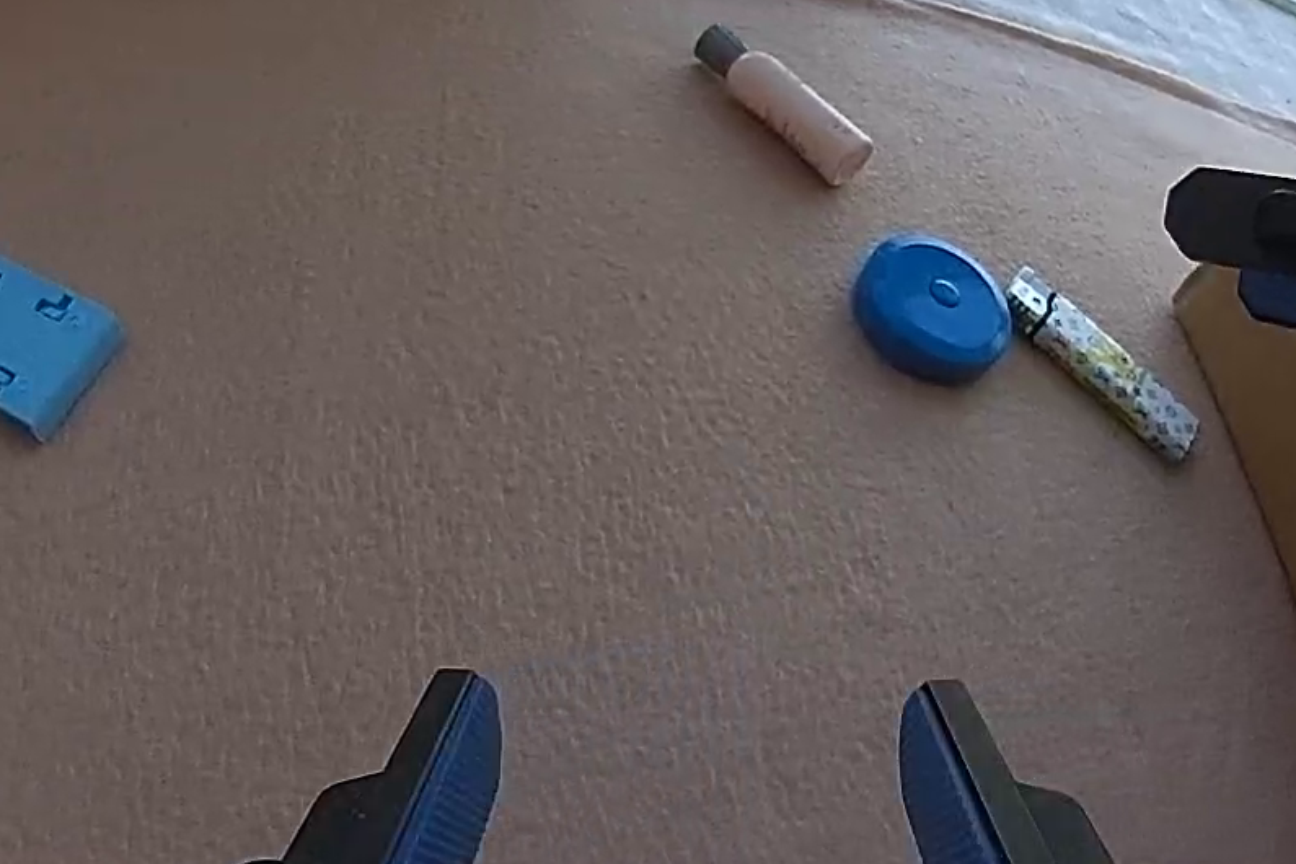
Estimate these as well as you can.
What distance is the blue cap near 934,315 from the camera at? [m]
0.288 meters.

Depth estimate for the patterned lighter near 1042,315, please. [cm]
31.1 centimeters.

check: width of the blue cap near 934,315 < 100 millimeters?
Yes.

